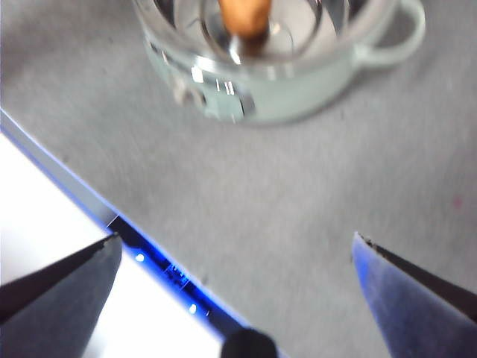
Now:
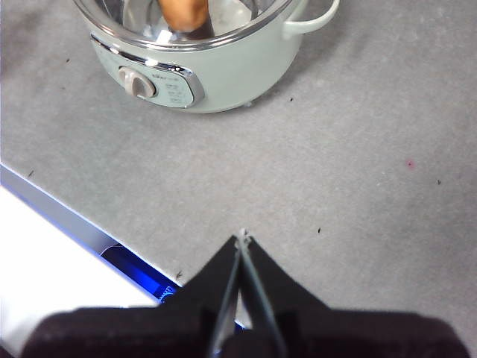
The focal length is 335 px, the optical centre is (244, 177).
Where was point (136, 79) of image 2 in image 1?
[187, 90]
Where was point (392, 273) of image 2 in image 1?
hidden
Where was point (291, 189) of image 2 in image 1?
[327, 212]
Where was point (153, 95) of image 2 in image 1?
[202, 107]
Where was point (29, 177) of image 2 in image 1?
[64, 162]
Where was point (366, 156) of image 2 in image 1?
[411, 188]
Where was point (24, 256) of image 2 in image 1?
[56, 243]
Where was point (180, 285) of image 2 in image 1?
[206, 293]
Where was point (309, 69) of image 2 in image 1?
[366, 84]
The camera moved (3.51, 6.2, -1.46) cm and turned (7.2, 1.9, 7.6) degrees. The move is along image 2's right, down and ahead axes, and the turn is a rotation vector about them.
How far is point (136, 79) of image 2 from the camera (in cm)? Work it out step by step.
In image 1: (187, 90)
Lens distortion: small
Corrected for the turn = (187, 90) rotated by (-7.2, -1.9, -7.6) degrees = (169, 142)
Shift in y = 142 - 79 = 63 px
Pixels from centre = 142 - 177 = -35 px
Depth = (focal length * move down - pixels from centre * move ahead) / shift = (335 * 6.2 - (-35) * (-1.46)) / 63 = (2077 - 51.1) / 63 = 2025.9 / 63 = 32.2 cm
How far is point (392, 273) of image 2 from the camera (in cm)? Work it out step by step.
In image 1: hidden, so can't triangulate
Estimated depth ≈ 36.3 cm
